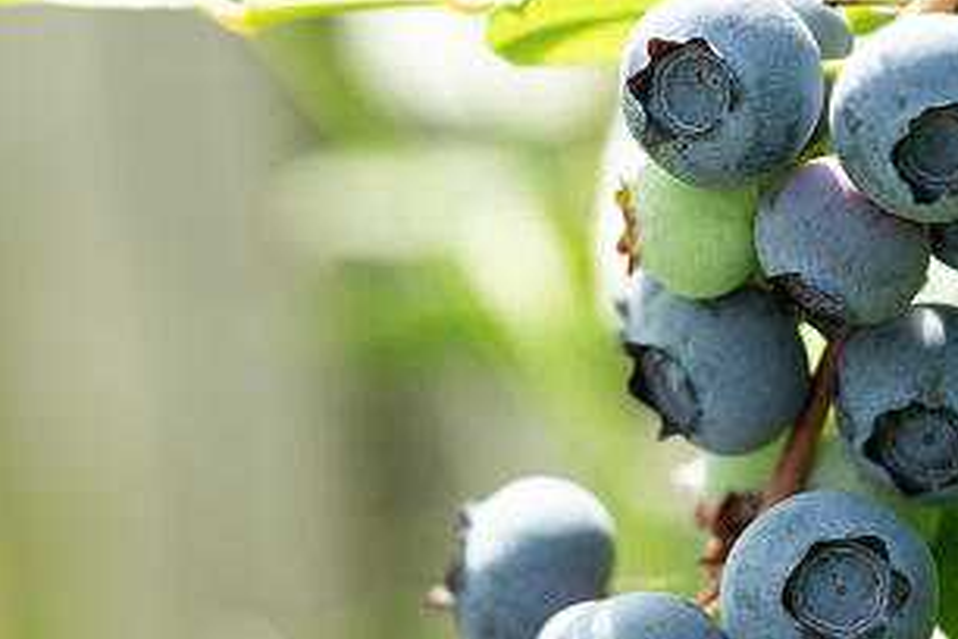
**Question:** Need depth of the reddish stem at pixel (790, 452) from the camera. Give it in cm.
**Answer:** Approximately 18 centimetres.

